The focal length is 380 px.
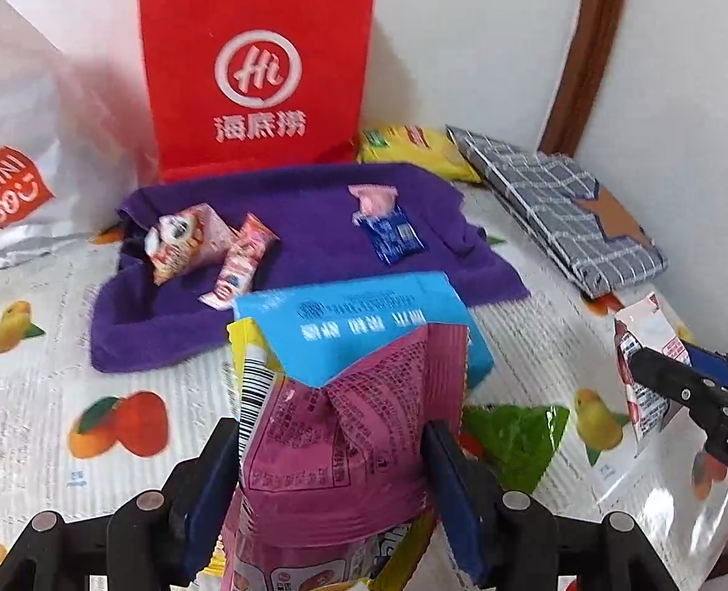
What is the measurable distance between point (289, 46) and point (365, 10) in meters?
0.085

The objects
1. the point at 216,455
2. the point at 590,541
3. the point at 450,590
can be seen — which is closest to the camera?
the point at 590,541

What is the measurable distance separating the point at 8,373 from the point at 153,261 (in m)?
0.172

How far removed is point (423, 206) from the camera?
0.418 m

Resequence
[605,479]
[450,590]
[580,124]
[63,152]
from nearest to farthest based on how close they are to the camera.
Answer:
[450,590]
[605,479]
[63,152]
[580,124]

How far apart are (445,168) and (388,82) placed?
0.504ft

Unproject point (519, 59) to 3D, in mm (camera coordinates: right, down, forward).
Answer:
(270, -406, 519)

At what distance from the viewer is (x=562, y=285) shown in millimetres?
384

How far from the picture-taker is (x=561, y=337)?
1.087 feet

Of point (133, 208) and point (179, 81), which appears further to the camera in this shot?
point (133, 208)

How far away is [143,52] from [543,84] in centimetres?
63.9

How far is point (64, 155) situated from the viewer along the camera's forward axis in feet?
0.843

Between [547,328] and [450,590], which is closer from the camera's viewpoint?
[450,590]

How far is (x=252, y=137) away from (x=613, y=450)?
0.457m

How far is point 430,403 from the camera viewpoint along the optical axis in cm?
12.1

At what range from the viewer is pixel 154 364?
24.2 cm

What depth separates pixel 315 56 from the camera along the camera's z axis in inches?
12.96

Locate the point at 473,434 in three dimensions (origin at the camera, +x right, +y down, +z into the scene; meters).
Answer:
(0.075, 0.092, 0.236)

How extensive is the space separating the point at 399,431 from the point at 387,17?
1.705ft

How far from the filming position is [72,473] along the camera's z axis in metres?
0.178

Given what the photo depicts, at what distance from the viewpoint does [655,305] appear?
0.174 metres

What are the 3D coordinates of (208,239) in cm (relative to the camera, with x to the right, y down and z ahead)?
(-13.5, -5.1, 31.1)
